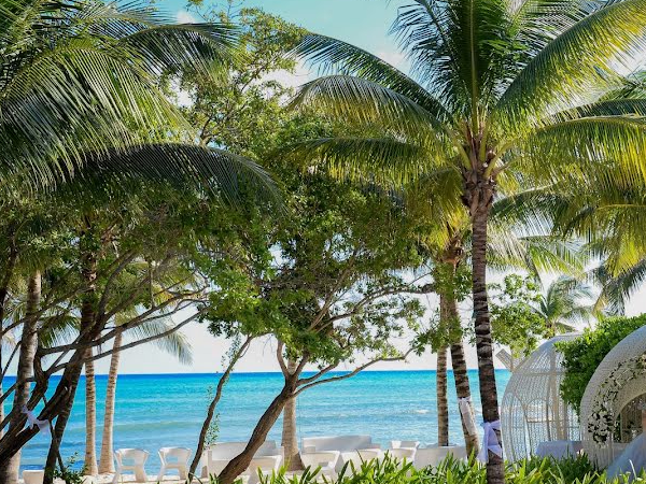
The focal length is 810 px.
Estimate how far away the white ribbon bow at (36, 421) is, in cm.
960.9
